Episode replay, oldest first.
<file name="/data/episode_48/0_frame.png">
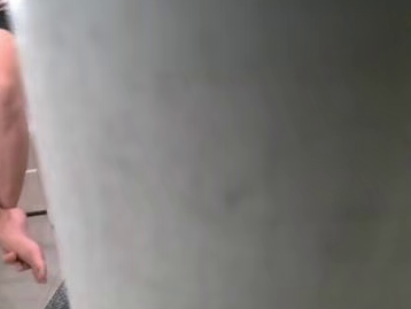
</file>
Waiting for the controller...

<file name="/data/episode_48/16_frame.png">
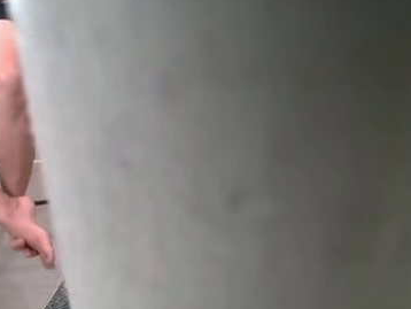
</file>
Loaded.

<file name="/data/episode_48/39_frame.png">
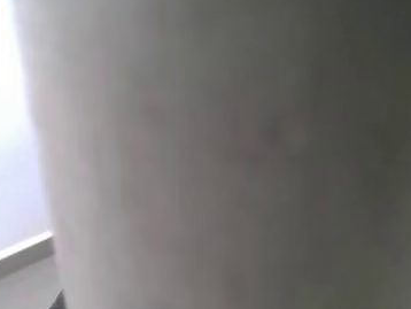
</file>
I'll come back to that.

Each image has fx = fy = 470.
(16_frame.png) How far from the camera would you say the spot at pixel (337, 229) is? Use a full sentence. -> The range from the camera to the spot at pixel (337, 229) is 5cm.
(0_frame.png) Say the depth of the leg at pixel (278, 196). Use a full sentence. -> From where the picture was taken, the leg at pixel (278, 196) is about 5cm away.
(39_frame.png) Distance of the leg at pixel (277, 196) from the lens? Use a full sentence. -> The distance between the lens and the leg at pixel (277, 196) is 5cm.
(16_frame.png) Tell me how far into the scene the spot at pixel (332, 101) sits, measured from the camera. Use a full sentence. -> The depth at the spot at pixel (332, 101) is 5cm.
